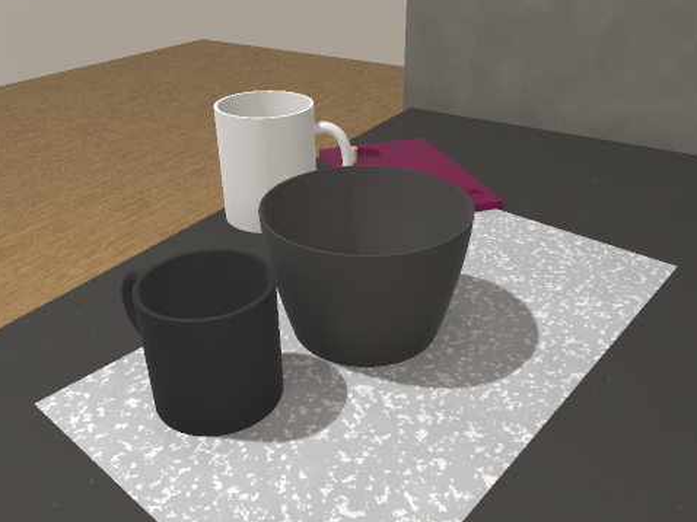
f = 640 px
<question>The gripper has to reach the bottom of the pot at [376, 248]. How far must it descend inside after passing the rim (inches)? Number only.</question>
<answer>3.4</answer>
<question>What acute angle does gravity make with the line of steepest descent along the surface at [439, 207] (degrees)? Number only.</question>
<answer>7</answer>
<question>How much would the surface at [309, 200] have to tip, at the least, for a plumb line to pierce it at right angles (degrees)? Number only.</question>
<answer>83</answer>
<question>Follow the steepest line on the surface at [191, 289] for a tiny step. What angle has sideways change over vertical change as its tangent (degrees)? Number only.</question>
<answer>0</answer>
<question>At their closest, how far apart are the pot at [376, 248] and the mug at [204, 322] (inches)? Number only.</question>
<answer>0.4</answer>
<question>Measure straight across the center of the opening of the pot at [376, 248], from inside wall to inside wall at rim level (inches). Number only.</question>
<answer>5.4</answer>
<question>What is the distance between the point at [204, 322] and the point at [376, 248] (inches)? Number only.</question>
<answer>8.0</answer>
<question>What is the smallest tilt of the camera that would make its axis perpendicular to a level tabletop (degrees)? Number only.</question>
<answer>60</answer>
